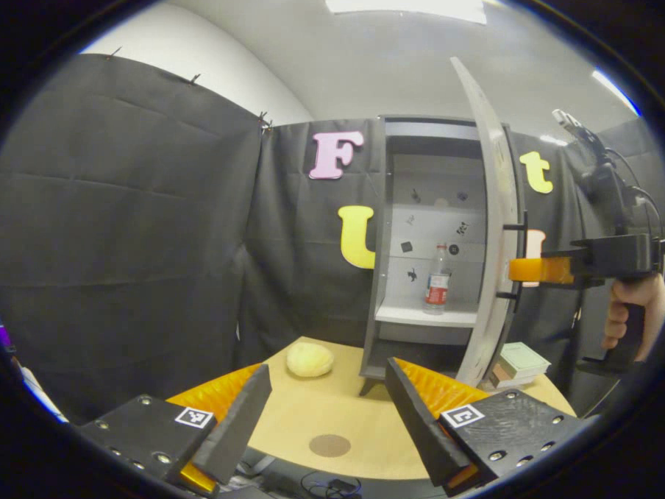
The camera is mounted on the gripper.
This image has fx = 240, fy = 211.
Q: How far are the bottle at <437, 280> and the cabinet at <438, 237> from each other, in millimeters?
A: Roughly 264 mm in a straight line.
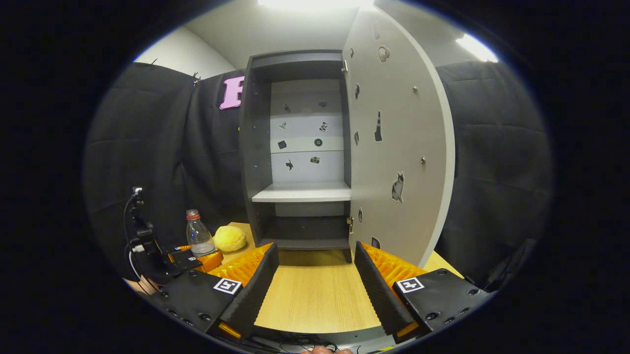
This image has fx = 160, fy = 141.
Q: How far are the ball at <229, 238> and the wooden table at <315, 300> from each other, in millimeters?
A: Roughly 468 mm in a straight line.
